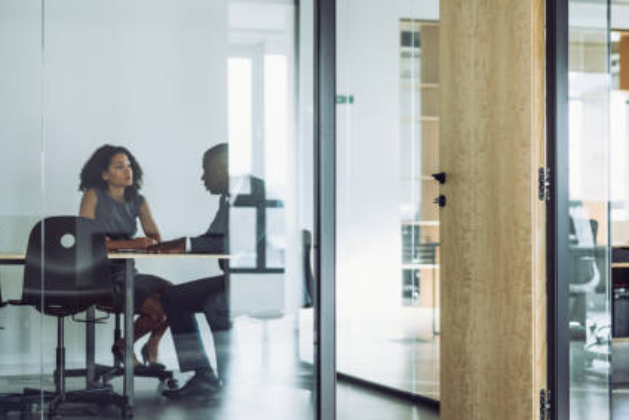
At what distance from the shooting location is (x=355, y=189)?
7.28 metres

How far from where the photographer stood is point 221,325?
4550 mm

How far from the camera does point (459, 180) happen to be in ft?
18.4

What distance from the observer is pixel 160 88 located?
4421mm

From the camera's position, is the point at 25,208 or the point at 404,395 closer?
the point at 25,208

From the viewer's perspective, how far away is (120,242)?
173 inches

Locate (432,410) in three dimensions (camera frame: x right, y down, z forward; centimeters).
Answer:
(67, 114, 645)

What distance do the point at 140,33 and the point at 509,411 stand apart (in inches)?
92.5

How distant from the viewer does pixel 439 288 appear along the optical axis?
6032mm

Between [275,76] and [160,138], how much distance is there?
564 millimetres

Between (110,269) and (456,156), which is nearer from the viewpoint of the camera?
(110,269)

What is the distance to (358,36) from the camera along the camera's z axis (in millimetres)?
7170

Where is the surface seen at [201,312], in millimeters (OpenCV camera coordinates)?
(-450, 406, 4506)

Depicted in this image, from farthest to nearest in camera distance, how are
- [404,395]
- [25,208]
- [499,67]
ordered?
[404,395]
[499,67]
[25,208]

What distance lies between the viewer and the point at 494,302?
17.3 feet

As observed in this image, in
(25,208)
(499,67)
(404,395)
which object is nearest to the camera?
(25,208)

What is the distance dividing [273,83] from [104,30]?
0.72 m

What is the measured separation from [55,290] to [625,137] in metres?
9.40

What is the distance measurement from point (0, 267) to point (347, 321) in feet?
10.9

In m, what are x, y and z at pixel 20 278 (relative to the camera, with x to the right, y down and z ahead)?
(-1.12, 0.26, 4.31)

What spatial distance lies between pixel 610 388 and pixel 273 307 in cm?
158

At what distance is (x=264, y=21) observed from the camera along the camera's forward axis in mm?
4673
